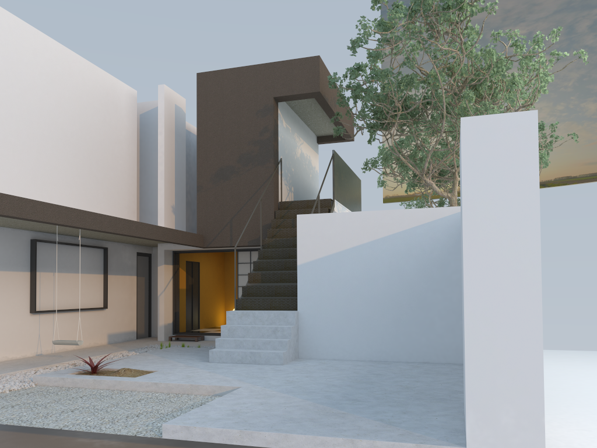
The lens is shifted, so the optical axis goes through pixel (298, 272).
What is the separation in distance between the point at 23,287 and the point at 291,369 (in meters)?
5.09

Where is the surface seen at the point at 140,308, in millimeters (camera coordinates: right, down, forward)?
(-3722, 840, 12149)

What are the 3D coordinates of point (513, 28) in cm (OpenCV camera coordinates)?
(828, -939, 1979)

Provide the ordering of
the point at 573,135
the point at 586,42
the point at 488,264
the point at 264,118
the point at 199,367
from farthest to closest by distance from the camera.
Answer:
the point at 586,42, the point at 573,135, the point at 264,118, the point at 199,367, the point at 488,264

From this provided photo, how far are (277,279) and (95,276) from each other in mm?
4131

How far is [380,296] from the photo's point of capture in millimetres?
7673

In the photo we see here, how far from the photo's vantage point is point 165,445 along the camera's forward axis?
6051 millimetres

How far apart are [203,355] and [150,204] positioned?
219 inches

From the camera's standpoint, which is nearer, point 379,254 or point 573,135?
point 379,254

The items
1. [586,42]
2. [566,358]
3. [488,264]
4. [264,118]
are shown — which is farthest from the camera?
[586,42]

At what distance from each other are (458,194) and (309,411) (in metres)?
18.0

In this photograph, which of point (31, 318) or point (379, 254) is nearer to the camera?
point (379, 254)

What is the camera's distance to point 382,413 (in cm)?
442

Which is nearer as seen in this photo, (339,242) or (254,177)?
(339,242)

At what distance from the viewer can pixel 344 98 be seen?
997cm

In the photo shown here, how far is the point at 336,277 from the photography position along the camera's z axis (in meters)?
7.88

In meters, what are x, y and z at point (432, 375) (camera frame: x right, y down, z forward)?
(1.64, 1.27, 6.31)

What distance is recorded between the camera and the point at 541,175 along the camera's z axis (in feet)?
62.7

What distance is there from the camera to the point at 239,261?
1152 cm

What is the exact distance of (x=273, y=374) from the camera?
6527 millimetres

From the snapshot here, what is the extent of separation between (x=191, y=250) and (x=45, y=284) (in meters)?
3.36

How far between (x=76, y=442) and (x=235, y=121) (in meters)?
7.07

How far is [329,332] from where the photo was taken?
310 inches
